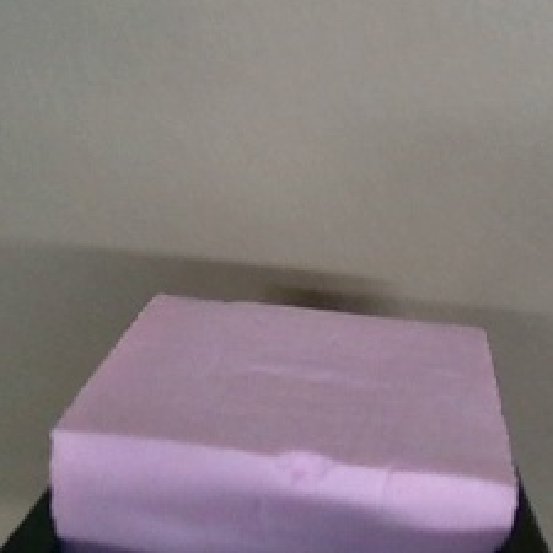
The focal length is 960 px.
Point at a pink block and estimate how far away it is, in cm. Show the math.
Position in the image: (286, 492)
Edge pixels: (57, 522), (509, 526)
Span in the image = √((509 - 57)² + (526 - 522)²) = 452 px
Physical span ≈ 6.1 cm
Depth = focal length × physical span / span in the image = 960 × 6.1 / 452 = 13.0 cm
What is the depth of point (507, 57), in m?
0.206
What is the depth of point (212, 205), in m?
0.213
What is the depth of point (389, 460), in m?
0.126
